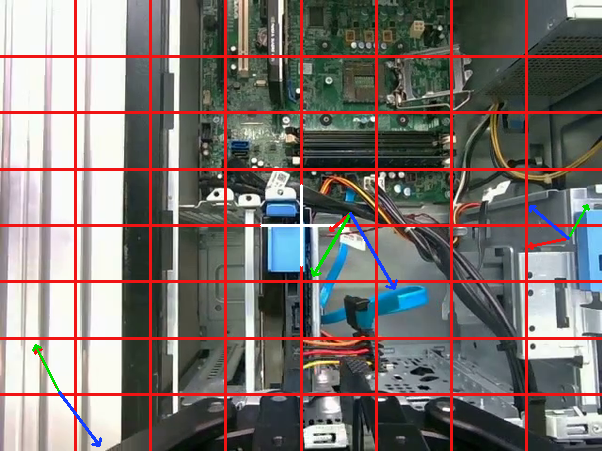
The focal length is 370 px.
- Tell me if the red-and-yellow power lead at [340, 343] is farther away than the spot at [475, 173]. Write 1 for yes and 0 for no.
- 0
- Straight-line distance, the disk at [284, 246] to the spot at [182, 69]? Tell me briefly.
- About 17.2 cm, straight-line.
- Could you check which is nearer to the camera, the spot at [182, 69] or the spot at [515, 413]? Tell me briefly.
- the spot at [515, 413]
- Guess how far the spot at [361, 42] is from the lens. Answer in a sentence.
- It's about 35.8 cm away.
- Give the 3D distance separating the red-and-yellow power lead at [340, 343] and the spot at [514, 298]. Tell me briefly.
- Close to 10.5 cm.
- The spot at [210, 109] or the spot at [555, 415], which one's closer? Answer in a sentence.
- The spot at [555, 415] is closer.
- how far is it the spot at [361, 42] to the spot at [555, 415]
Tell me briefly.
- ~33.3 cm
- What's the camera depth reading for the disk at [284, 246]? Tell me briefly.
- Approximately 21.1 cm.
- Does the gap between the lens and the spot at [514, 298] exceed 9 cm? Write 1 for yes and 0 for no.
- 1
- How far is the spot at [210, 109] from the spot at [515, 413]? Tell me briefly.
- Straight line: 33.8 cm.
